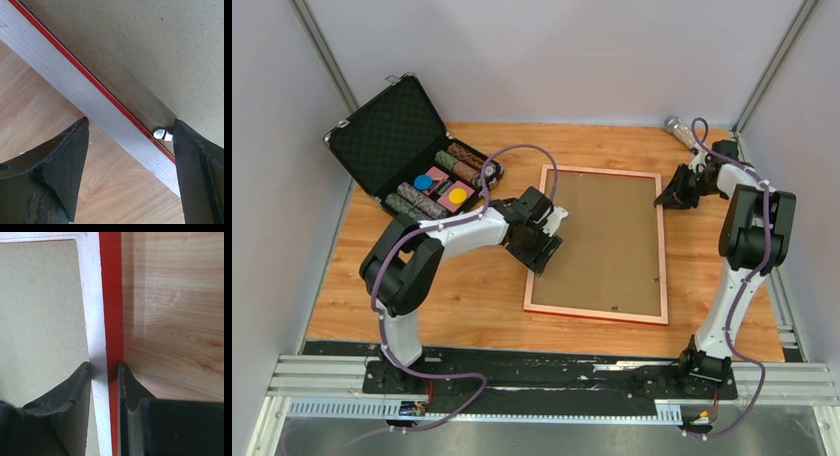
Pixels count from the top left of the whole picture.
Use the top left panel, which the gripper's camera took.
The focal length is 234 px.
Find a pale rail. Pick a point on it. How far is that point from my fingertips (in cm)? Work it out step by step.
Where the fingertips would meet: pixel (129, 123), depth ≈ 14.9 cm
Pale rail: pixel (24, 35), depth ≈ 10.4 cm
Forward = object depth - fingertip depth = 10.4 - 14.9 = -4.5 cm
Right of the fingertips ≈ -4.7 cm
Down from the fingertips ≈ -4.5 cm
Distance = sqrt(forward^2 + right^2 + down^2) = sqrt((-4.5)^2 + (-4.7)^2 + (-4.5)^2) = 7.9 cm
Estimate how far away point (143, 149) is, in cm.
14.8
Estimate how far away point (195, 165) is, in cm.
9.7
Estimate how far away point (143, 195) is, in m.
0.198
